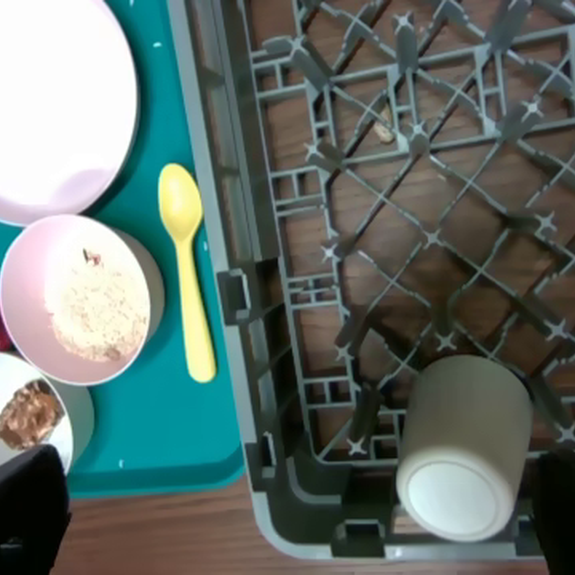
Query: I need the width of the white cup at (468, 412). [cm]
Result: 6.0 cm.
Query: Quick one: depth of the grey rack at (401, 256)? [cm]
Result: 34.2 cm.
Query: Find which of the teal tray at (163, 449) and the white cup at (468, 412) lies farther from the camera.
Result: The teal tray.
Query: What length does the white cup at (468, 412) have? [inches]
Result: 4.1 in.
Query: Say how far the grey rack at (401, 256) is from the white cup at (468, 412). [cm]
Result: 11.5 cm.
